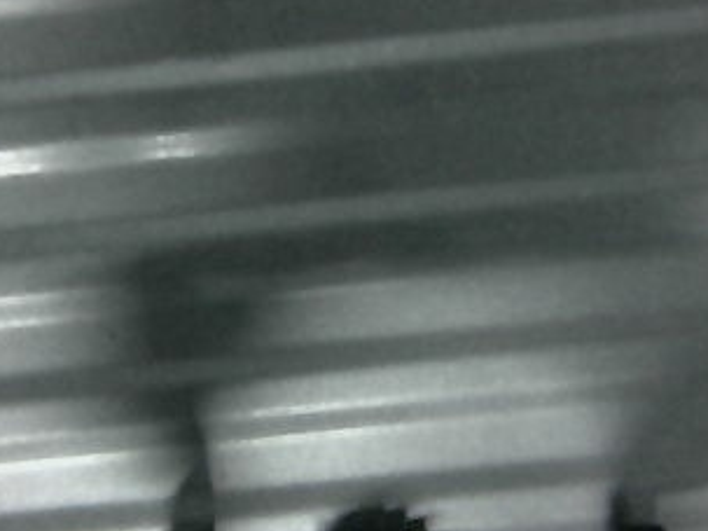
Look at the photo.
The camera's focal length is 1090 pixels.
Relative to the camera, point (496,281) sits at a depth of 14.9 centimeters.
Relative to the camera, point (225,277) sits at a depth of 14.7 centimeters.
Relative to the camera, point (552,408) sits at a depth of 15.5 centimeters.
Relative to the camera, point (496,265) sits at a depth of 14.8 centimeters.
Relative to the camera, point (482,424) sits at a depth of 15.5 centimeters.
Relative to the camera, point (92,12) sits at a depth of 13.6 centimeters.
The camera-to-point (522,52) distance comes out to 14.0 centimeters.
